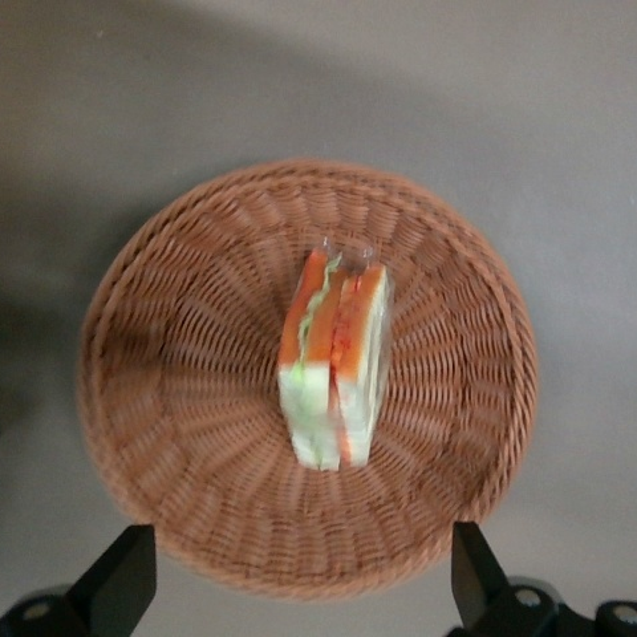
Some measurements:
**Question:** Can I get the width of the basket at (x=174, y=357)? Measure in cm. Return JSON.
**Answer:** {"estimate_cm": 28.6}

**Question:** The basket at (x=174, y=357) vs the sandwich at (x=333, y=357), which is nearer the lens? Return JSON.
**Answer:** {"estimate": "sandwich"}

